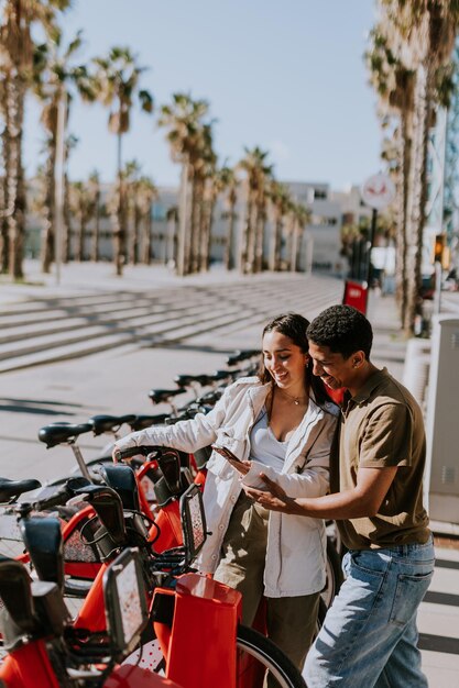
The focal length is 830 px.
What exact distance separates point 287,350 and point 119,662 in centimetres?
152

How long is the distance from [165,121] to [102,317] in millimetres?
34751

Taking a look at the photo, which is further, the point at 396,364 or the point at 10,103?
the point at 10,103

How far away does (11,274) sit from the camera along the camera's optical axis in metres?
31.4

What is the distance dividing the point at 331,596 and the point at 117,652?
2.62m

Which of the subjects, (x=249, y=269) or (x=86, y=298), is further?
(x=249, y=269)

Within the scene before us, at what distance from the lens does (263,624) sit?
11.2 ft

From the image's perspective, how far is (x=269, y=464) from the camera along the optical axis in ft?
10.8

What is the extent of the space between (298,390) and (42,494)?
301 centimetres

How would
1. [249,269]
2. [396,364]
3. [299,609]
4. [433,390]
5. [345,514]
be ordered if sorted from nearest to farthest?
1. [345,514]
2. [299,609]
3. [433,390]
4. [396,364]
5. [249,269]

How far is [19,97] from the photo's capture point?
28.5m

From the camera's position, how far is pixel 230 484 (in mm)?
3260

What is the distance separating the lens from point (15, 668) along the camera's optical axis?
216 cm

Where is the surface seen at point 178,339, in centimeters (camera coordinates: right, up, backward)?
(-143, 14, -2348)

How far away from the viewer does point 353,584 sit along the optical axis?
2.80m

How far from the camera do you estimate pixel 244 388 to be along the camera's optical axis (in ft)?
11.3

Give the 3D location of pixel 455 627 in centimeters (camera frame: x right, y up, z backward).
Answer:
(134, -168, -492)

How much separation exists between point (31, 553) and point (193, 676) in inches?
36.0

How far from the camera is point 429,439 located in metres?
6.96

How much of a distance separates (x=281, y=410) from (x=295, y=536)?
1.73 ft

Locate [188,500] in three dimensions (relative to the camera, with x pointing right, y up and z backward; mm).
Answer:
(-142, -548, -2904)

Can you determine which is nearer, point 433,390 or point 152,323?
point 433,390

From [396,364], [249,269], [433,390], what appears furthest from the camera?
[249,269]
